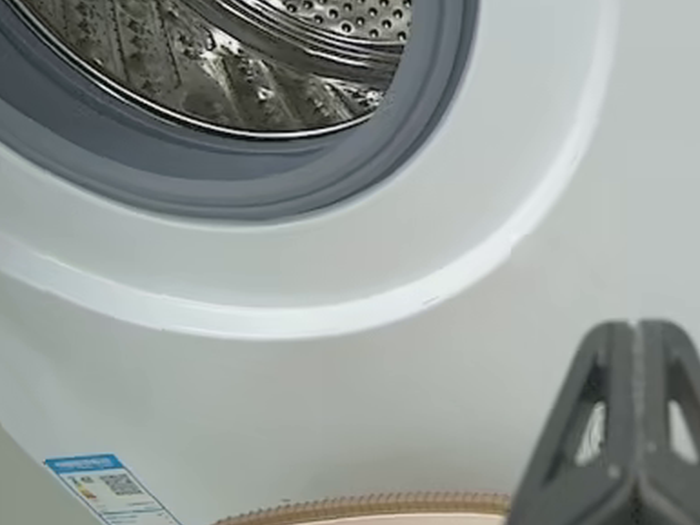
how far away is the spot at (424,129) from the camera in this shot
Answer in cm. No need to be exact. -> 52 cm.
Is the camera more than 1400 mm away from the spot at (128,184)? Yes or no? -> No.
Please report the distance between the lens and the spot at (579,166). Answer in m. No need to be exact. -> 0.47 m.
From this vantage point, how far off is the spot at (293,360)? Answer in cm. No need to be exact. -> 63 cm.
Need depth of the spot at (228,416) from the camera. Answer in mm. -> 696 mm.
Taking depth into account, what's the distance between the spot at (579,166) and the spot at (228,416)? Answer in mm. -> 344 mm.
